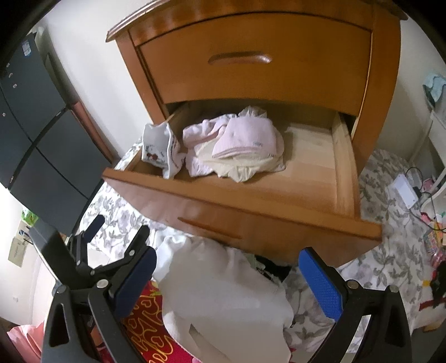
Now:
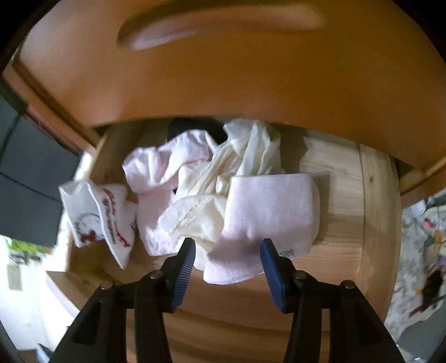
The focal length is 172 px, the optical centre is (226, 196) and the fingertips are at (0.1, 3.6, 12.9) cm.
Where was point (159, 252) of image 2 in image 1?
[197, 173]
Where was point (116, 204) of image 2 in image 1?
[176, 144]
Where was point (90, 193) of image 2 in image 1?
[166, 128]
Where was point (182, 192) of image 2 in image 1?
[219, 137]
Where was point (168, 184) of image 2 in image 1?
[212, 135]
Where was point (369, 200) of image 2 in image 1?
[336, 155]
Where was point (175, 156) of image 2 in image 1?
[218, 123]
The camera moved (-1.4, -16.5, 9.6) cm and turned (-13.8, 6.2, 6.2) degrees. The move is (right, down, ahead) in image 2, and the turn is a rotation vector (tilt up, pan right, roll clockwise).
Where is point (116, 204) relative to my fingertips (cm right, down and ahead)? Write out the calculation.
Match in image 1: (176, 144)
Lens distortion: too large to triangulate
Depth: about 16.9 cm
Right of the camera: about -12.7 cm
Down from the camera: about 0.9 cm
From the fingertips = (right, down, depth) - fingertips = (-12.7, 0.9, 16.9) - (0.1, 3.6, 12.9) = (-12.8, -2.7, 4.0) cm
Between the fingers? no
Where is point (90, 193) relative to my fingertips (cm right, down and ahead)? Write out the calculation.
Match in image 1: (166, 128)
Lens distortion: too large to triangulate
Depth: about 14.3 cm
Right of the camera: about -14.8 cm
Down from the camera: about -0.4 cm
From the fingertips = (right, down, depth) - fingertips = (-14.8, -0.4, 14.3) - (0.1, 3.6, 12.9) = (-14.9, -4.0, 1.4) cm
Between the fingers? no
